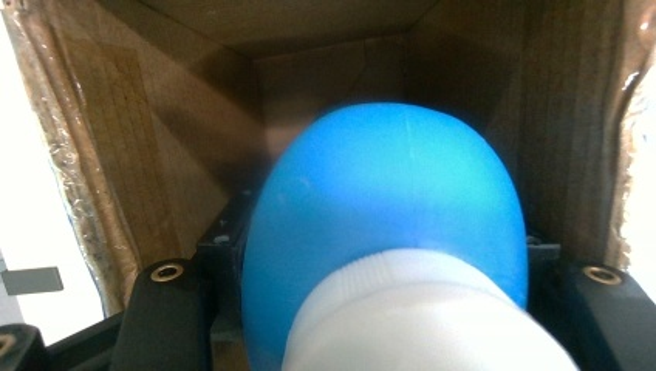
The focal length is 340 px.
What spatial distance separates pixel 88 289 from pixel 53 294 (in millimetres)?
31

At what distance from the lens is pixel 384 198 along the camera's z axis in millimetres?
68

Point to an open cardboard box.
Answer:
(140, 155)

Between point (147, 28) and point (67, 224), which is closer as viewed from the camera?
point (147, 28)

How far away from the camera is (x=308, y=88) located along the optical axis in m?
0.208

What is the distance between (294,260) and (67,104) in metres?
0.052

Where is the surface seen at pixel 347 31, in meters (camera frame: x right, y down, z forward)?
(0.010, -0.078, 0.169)

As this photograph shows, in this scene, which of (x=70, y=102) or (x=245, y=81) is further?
(x=245, y=81)

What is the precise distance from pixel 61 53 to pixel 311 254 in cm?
6.0

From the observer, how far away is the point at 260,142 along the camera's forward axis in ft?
0.649

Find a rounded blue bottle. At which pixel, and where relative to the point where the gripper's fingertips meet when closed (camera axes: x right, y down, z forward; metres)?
(387, 192), offset (0.003, -0.006, -0.045)

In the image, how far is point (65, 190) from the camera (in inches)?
2.50

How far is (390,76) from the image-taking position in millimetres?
205

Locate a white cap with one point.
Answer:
(421, 320)

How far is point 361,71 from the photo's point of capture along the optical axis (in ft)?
0.672

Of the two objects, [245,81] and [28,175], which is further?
[28,175]

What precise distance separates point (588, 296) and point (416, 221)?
36 mm

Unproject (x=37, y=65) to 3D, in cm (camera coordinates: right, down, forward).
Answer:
(-4.9, -2.1, 5.7)

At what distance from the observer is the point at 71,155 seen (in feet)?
0.204

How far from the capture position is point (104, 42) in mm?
73
